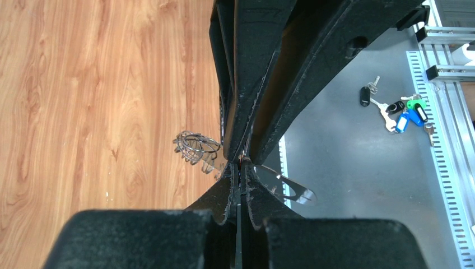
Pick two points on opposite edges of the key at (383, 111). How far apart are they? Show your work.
Real span ~ 7.1 cm
Edge pixels: (378, 102), (394, 129)
Apparent span = sqrt((394 - 378)**2 + (129 - 102)**2) = 31 px
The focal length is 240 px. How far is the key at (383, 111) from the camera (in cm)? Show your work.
Depth = focal length * real span / apparent span = 240 * 7.1 / 31 = 55.0 cm
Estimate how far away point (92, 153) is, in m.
0.456
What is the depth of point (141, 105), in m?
0.491
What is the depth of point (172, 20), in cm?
55.1
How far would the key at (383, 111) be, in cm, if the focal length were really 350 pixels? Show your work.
Depth = focal length * real span / apparent span = 350 * 7.1 / 31 = 80.2 cm
